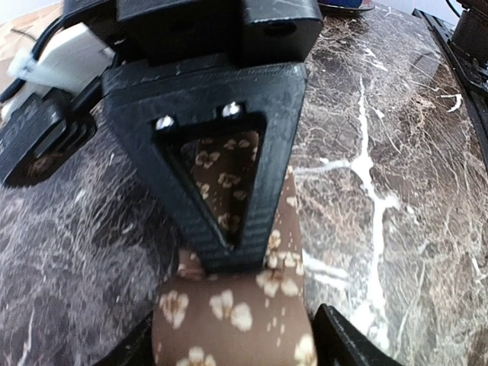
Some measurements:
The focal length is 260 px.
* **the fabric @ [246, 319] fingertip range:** 2.5 cm
